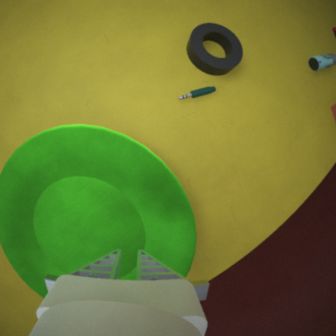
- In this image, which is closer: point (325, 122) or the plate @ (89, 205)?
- The plate @ (89, 205).
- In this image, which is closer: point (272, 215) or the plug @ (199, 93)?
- The plug @ (199, 93).
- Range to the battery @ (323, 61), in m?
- About 0.171 meters.
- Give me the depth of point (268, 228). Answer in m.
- About 0.203 meters.
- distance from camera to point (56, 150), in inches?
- About 6.0 inches.
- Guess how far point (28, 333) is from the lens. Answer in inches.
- About 7.3 inches.
